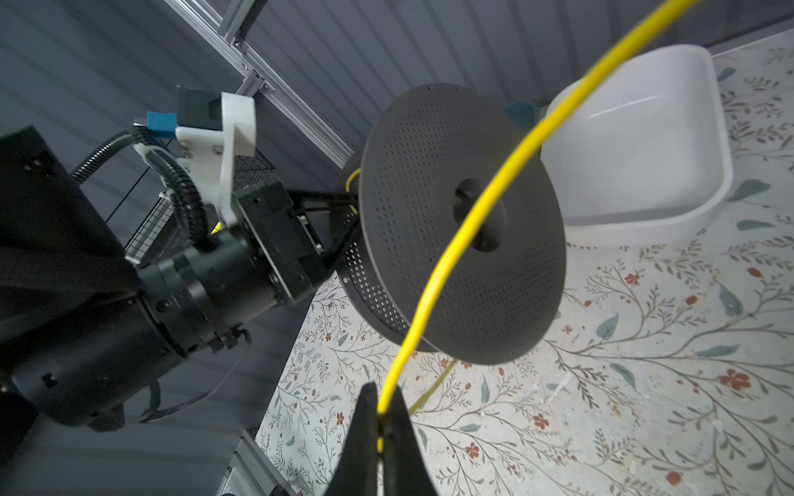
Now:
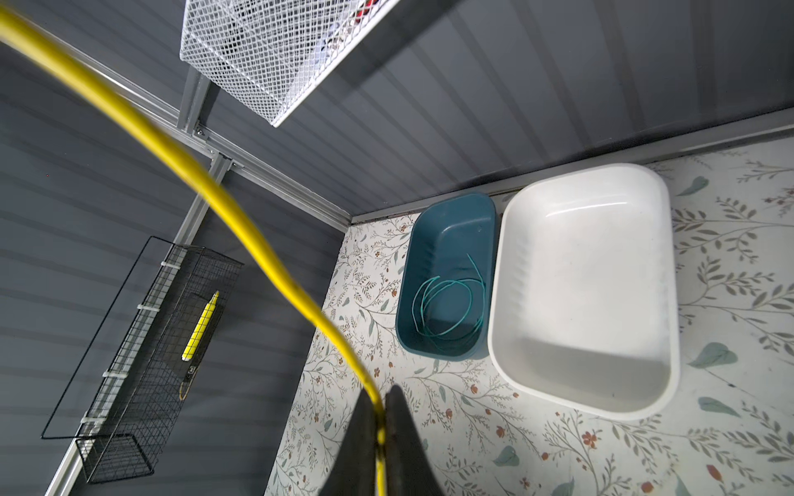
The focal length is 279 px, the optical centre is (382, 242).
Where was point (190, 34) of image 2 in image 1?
out of view
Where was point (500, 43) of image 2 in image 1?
out of view
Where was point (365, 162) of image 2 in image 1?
[400, 90]
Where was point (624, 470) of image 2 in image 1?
[668, 293]
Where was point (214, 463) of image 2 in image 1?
[212, 382]
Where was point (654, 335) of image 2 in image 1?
[692, 181]
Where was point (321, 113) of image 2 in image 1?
[373, 22]
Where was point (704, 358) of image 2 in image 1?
[739, 193]
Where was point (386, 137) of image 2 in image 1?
[430, 55]
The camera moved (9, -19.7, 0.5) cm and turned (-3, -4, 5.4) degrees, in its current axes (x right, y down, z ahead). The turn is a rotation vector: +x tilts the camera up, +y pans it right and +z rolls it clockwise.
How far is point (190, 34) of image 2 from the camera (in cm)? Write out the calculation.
In image 1: out of view, so can't triangulate
Estimated depth ≈ 24.4 cm
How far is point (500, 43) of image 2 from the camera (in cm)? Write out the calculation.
In image 1: out of view, so can't triangulate
Estimated depth ≈ 30.9 cm
